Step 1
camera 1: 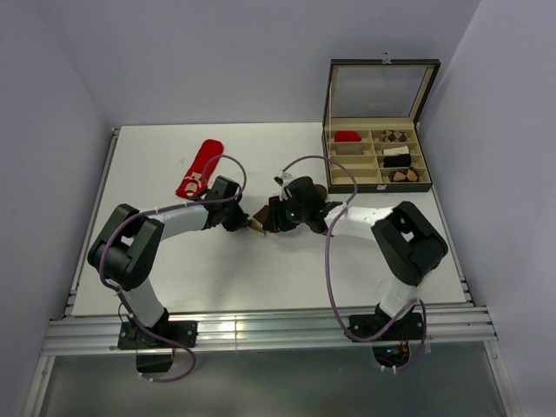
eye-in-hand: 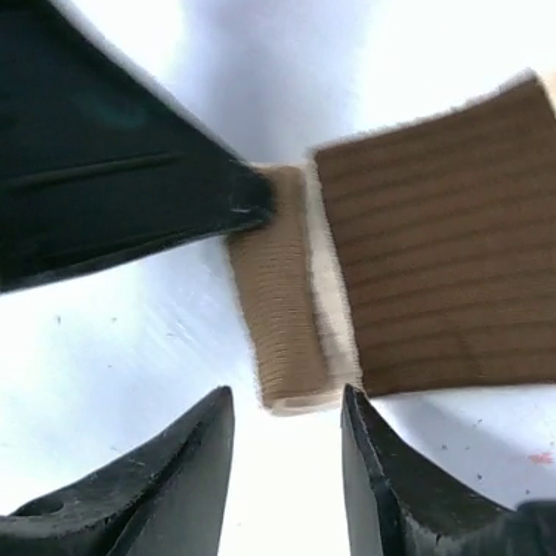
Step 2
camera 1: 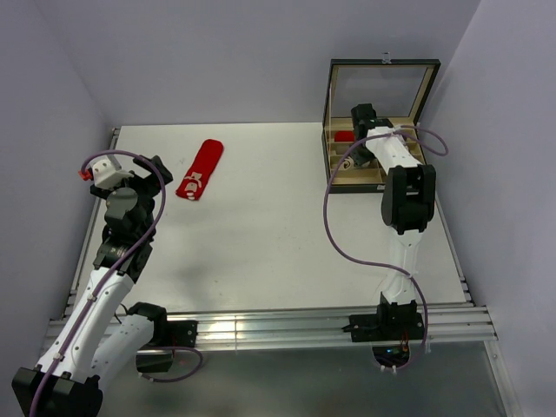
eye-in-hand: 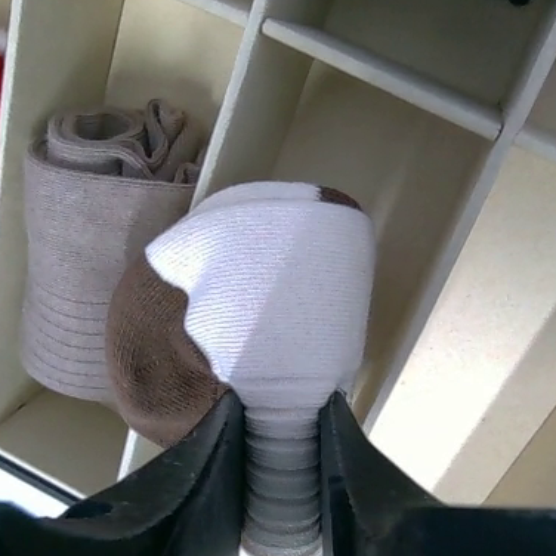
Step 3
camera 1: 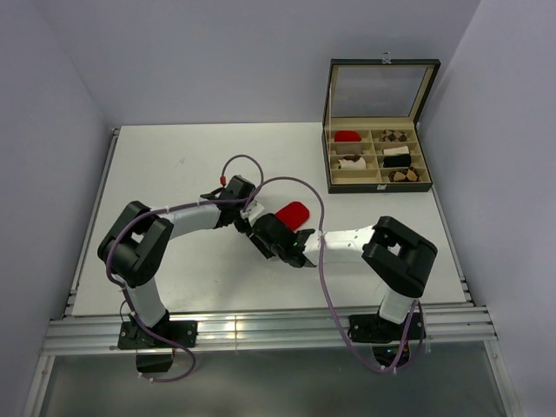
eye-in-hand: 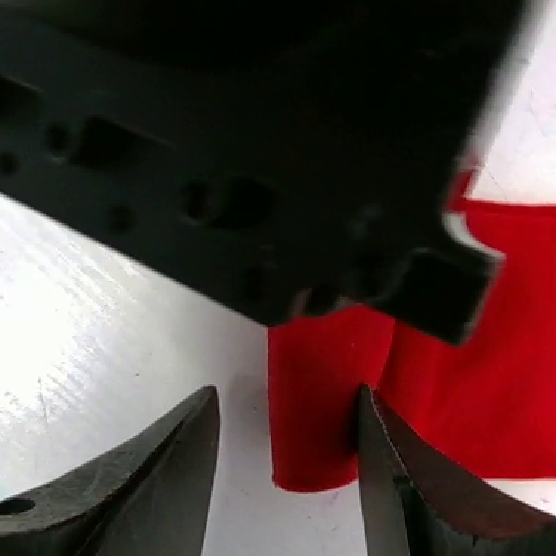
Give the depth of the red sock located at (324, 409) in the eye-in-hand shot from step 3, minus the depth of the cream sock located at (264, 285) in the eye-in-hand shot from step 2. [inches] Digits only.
1.1
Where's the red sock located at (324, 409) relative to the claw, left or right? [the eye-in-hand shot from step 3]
right
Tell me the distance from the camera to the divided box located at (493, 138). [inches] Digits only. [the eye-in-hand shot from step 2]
4.7
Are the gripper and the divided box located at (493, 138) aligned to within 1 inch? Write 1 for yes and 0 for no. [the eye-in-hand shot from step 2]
0
